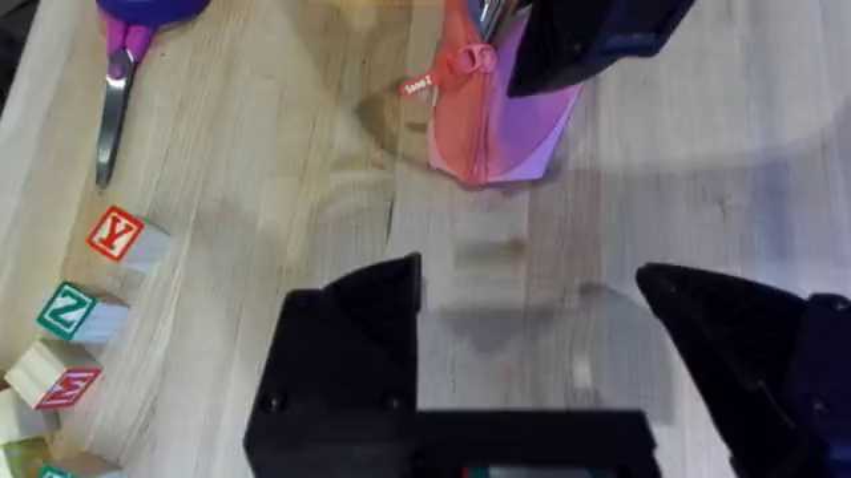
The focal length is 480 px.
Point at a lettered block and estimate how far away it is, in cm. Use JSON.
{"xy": [125, 238], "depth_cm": 30.6}
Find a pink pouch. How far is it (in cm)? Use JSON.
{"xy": [495, 132], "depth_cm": 27.1}
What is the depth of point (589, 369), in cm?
28.5
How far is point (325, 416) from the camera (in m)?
0.118
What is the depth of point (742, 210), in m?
0.302
